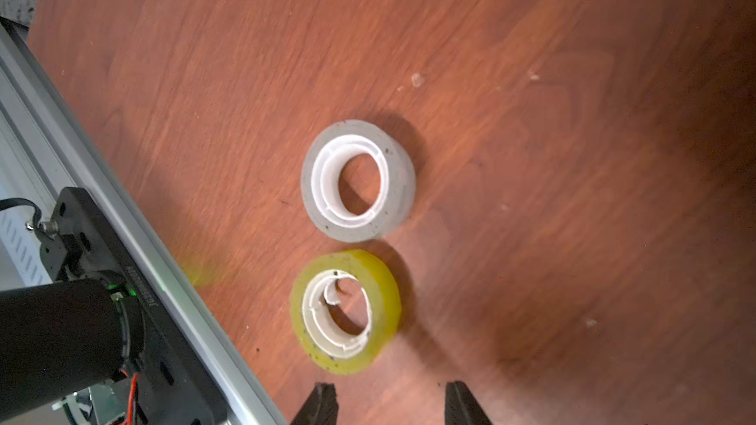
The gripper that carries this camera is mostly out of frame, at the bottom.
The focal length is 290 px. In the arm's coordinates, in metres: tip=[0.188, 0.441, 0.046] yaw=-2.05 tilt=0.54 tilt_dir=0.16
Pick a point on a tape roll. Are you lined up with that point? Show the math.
Tape roll: pixel (352, 138)
Where the gripper would land: (425, 358)
Offset right in the picture ~ -0.027 m
Offset up in the picture ~ 0.087 m
Picture right, in the arm's axes = (cos(yaw), sin(yaw)) = (cos(-2.05), sin(-2.05)) = (-0.461, -0.887)
Picture up, in the arm's axes = (-sin(yaw), cos(yaw)) = (0.887, -0.461)
Move = offset right * picture right + offset up * picture up = -0.027 * (-0.461, -0.887) + 0.087 * (0.887, -0.461) = (0.090, -0.016) m
Goal = tip + move = (0.188, 0.441) + (0.090, -0.016) = (0.278, 0.425) m
Distance to move = sqrt(0.090**2 + (-0.016)**2) = 0.091 m
Lined up (within 0.02 m)? 0.091 >= 0.02, so no
